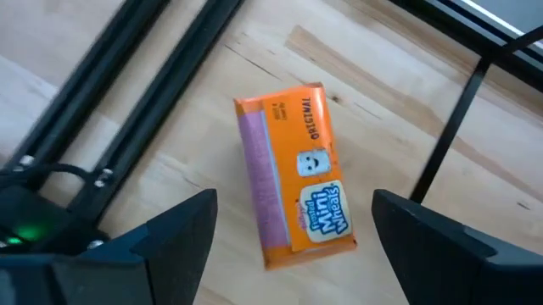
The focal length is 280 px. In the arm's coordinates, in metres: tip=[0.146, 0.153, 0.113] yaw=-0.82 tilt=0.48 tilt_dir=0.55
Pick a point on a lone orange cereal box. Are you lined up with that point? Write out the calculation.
Lone orange cereal box: pixel (295, 177)
Going straight down, the gripper lands at: (298, 202)
Offset right in the picture: about -0.001 m
Offset up in the picture: about 0.011 m
Picture right, in the arm's axes = (cos(yaw), sin(yaw)) = (cos(-0.82), sin(-0.82)) = (0.682, -0.731)
Picture up, in the arm's axes = (-sin(yaw), cos(yaw)) = (0.731, 0.682)
Move = offset right * picture right + offset up * picture up = -0.001 * (0.682, -0.731) + 0.011 * (0.731, 0.682) = (0.007, 0.008) m
Target = tip + move = (0.146, 0.153) + (0.007, 0.008) = (0.153, 0.161) m
Length of the move = sqrt(0.007^2 + 0.008^2) = 0.011 m
Lined up (within 0.02 m)? 0.011 < 0.02, so yes
